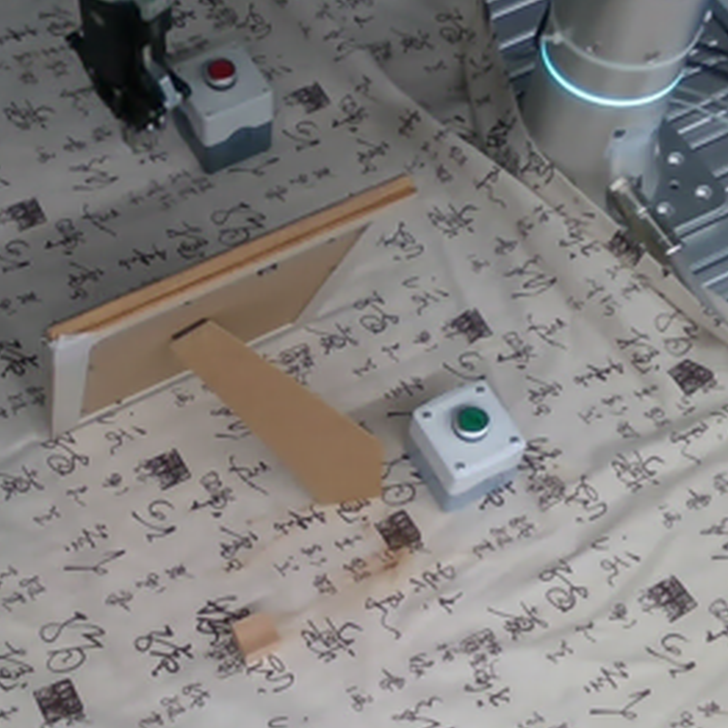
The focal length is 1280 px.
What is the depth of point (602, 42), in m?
1.03
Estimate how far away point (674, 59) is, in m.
1.05
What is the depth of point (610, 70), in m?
1.05
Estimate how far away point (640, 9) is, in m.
0.99
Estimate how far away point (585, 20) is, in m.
1.02
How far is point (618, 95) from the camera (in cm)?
107.4
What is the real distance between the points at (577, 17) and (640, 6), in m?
0.06
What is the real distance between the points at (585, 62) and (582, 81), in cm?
2.1
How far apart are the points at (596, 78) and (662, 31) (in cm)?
7.0
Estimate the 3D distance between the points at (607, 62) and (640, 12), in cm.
5.9
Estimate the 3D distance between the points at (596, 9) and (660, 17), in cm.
4.9
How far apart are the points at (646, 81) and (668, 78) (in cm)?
2.8
